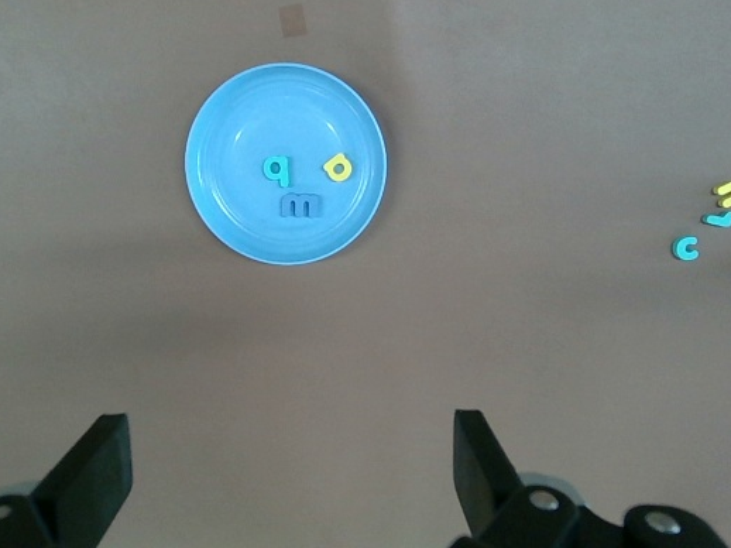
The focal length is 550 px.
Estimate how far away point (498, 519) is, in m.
0.10
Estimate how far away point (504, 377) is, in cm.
59.1
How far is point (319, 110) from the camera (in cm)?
54.5
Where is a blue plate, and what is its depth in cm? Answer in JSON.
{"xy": [285, 144], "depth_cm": 55.3}
